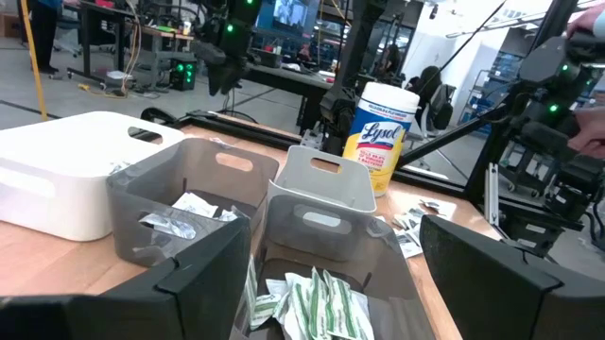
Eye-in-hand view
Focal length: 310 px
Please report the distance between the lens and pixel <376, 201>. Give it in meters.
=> around 0.625 meters
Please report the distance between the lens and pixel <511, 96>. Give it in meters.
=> around 0.700 meters
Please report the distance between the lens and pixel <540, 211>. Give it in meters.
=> around 0.762 meters
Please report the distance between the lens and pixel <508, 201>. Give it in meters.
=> around 0.763 meters
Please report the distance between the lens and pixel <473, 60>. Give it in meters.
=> around 3.838 meters
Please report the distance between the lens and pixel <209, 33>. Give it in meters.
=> around 0.566 meters
